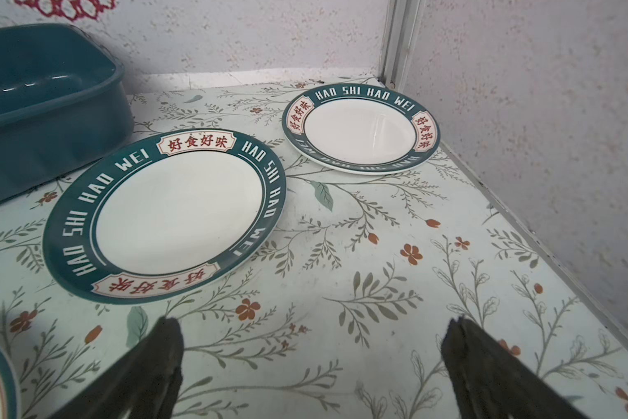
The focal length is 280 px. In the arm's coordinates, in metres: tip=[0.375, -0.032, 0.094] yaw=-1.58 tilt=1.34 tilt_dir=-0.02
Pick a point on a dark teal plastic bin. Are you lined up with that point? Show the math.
Dark teal plastic bin: at (29, 110)
Spot straight below the gripper: (315, 407)
Error right in the picture ≈ -0.217 m
Error up in the picture ≈ 0.154 m
Picture right, in the arm's axes = (cos(yaw), sin(yaw)) = (cos(-1.58), sin(-1.58)) = (-0.009, -1.000)
Picture up, in the arm's axes = (-sin(yaw), cos(yaw)) = (1.000, -0.009)
Move = error right * picture right + error up * picture up = -0.217 * (-0.009, -1.000) + 0.154 * (1.000, -0.009) = (0.156, 0.216) m
Goal = tip + move = (0.375, -0.032) + (0.156, 0.216) = (0.531, 0.184) m
Distance to move = sqrt(0.156^2 + 0.216^2) = 0.266 m
Lined up (within 0.02 m)? 0.266 >= 0.02, so no
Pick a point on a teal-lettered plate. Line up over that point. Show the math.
Teal-lettered plate: at (167, 213)
Spot straight below the gripper: (315, 407)
Error right in the picture ≈ -0.128 m
Error up in the picture ≈ 0.126 m
Picture right, in the arm's axes = (cos(yaw), sin(yaw)) = (cos(-1.58), sin(-1.58)) = (-0.009, -1.000)
Picture up, in the arm's axes = (-sin(yaw), cos(yaw)) = (1.000, -0.009)
Move = error right * picture right + error up * picture up = -0.128 * (-0.009, -1.000) + 0.126 * (1.000, -0.009) = (0.127, 0.127) m
Goal = tip + move = (0.375, -0.032) + (0.127, 0.127) = (0.502, 0.095) m
Distance to move = sqrt(0.127^2 + 0.127^2) = 0.180 m
Lined up before the move (within 0.02 m)? 0.180 >= 0.02, so no
